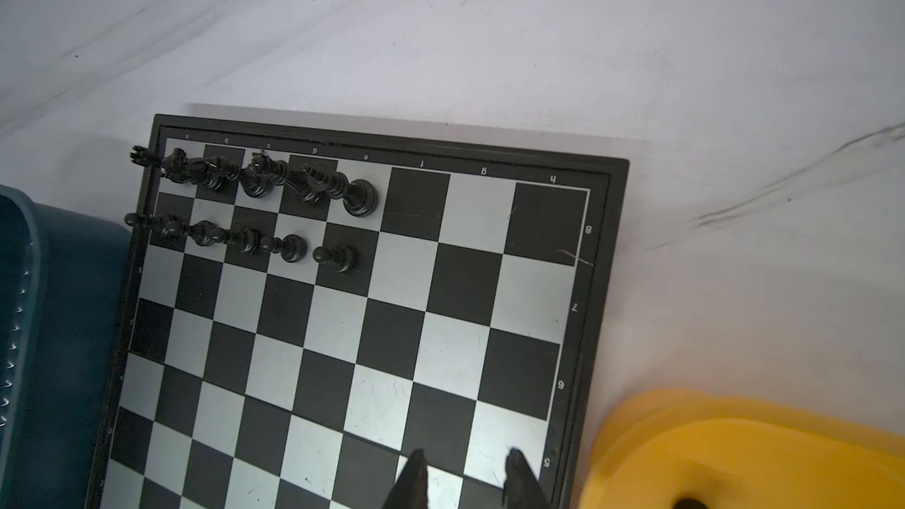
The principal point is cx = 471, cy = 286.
- Could you work out the 3D offset from the gripper's fingertips to the small black pawn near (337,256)? Three numbers please, in centimetres, along the camera axes: x right, y down, z forward.
= (-6.7, -6.1, 8.9)
